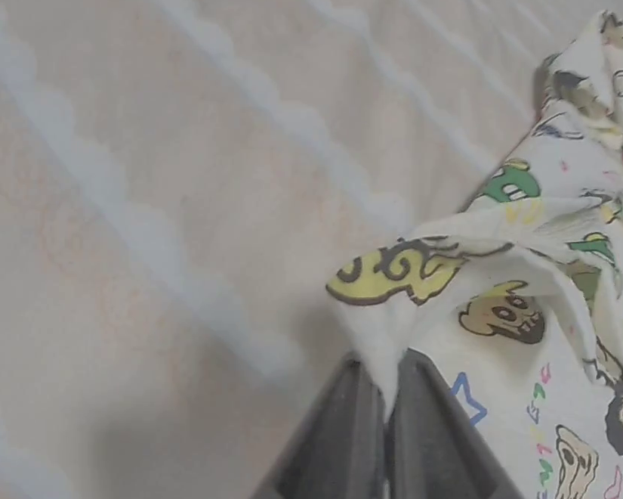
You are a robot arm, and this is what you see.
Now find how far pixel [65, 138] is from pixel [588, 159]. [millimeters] 261
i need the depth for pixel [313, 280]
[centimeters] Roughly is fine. 14
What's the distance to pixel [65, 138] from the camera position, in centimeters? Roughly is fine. 12
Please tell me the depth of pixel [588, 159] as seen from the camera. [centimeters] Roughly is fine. 19
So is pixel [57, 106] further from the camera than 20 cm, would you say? Nope.
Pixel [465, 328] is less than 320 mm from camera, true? Yep.
